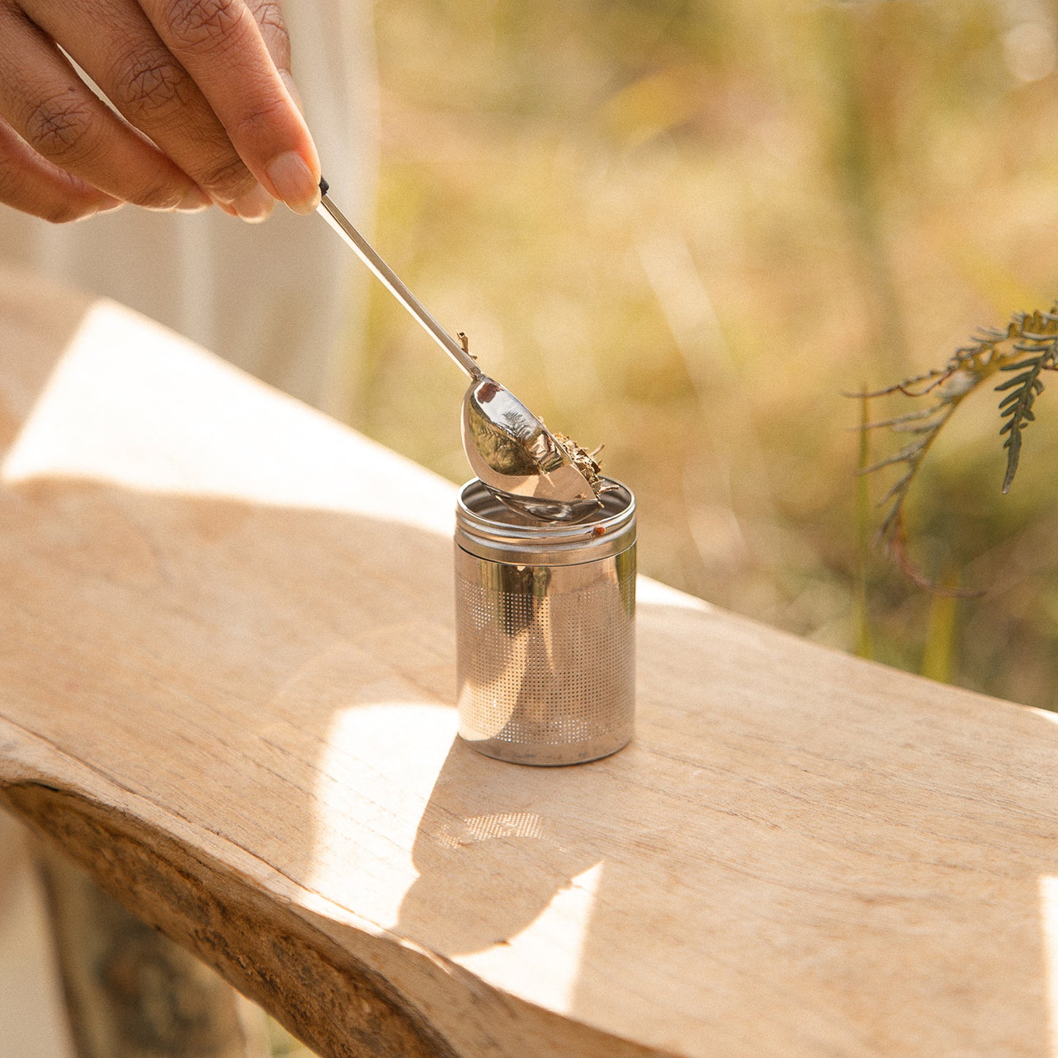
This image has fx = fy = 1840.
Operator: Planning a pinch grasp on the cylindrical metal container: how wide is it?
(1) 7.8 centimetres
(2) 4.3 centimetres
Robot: 2
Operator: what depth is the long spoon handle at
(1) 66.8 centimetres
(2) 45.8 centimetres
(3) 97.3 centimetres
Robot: 2
